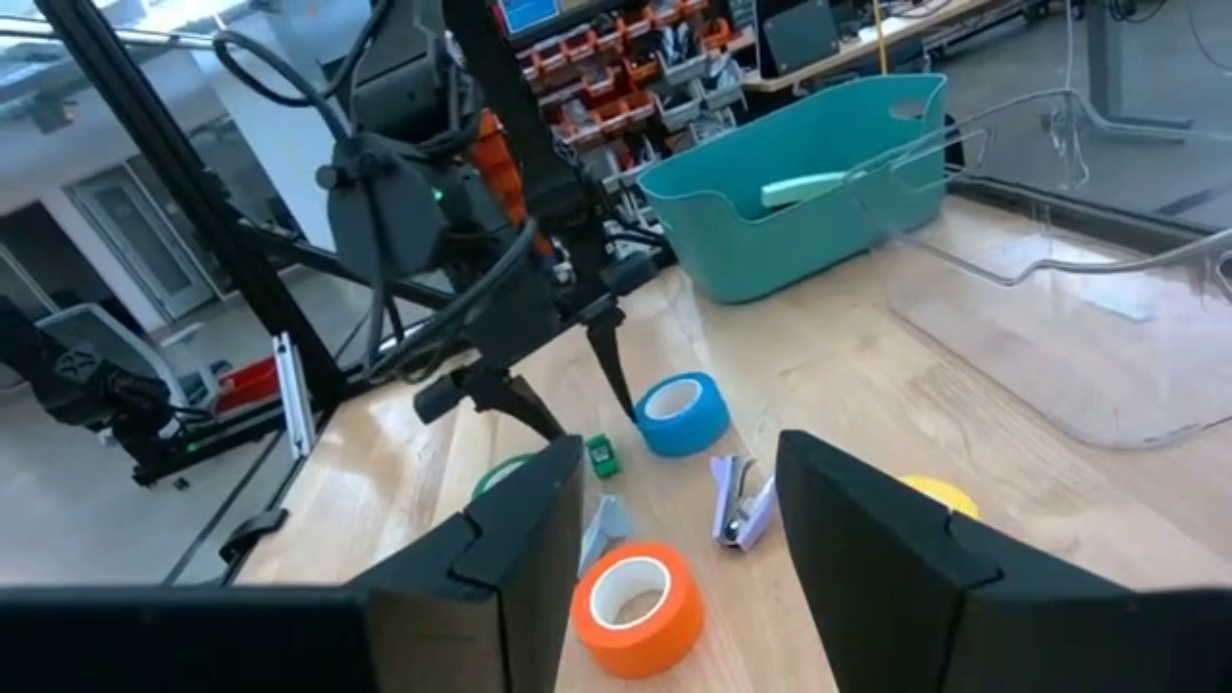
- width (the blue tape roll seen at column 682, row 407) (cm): 6
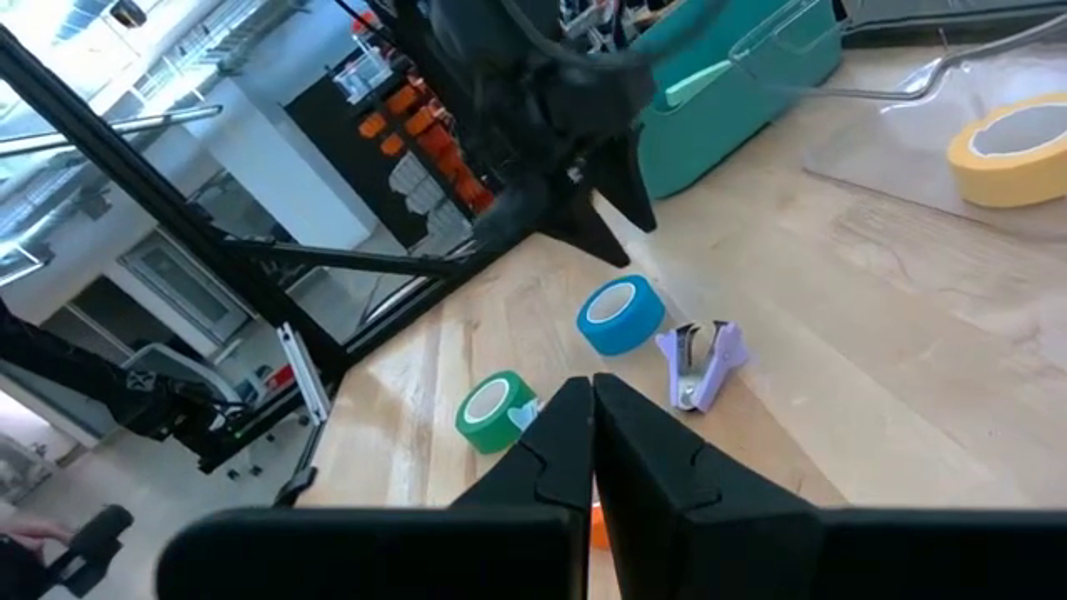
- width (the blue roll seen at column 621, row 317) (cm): 6
